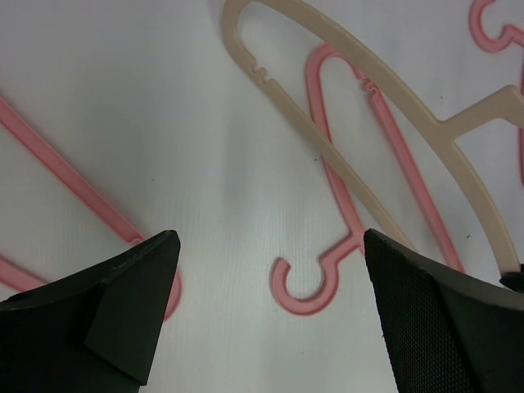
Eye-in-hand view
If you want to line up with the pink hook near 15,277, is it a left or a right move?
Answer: It's left for the pink hook near 15,277.
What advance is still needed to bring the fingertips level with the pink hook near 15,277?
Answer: Approximately 3.5 cm.
